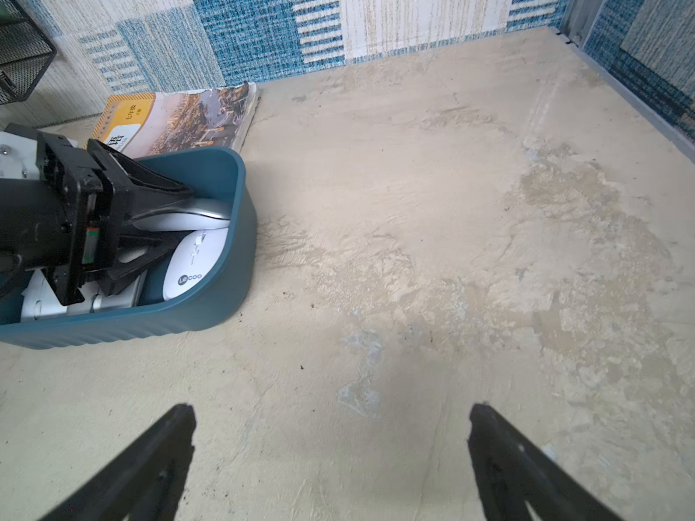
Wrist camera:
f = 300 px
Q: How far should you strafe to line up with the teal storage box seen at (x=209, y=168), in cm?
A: Around 12.4 cm left.
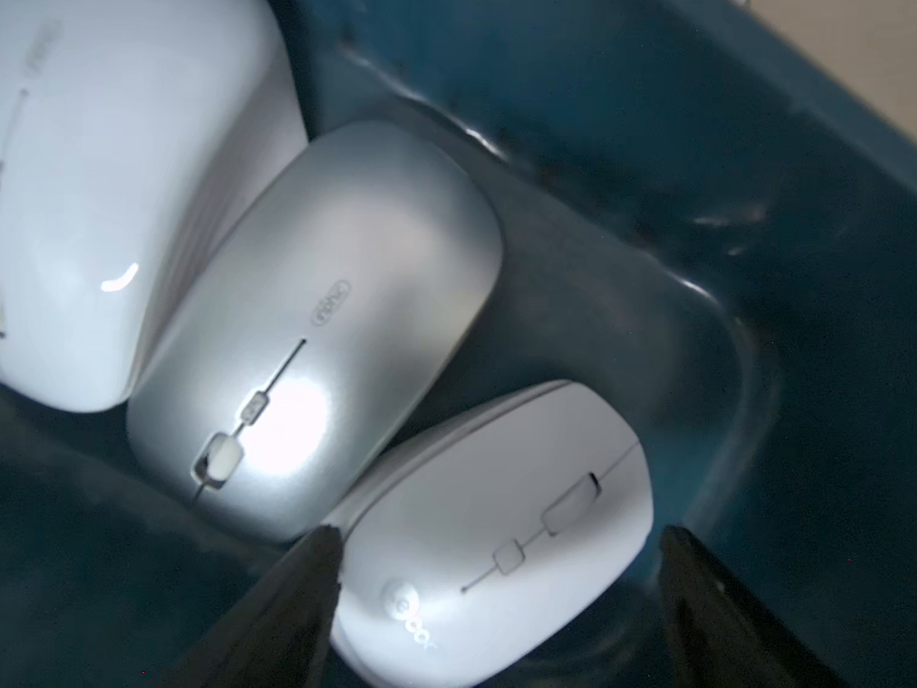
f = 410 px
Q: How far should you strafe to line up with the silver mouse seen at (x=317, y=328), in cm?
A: Around 4.2 cm left.
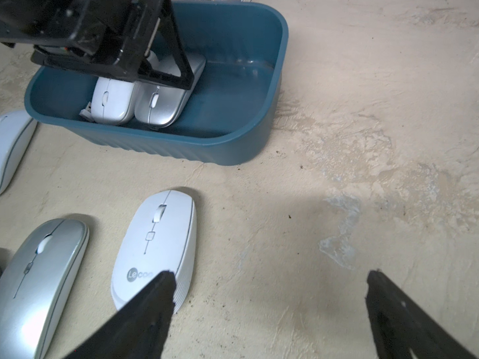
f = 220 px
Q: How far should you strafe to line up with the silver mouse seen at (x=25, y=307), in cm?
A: Around 19.1 cm left.
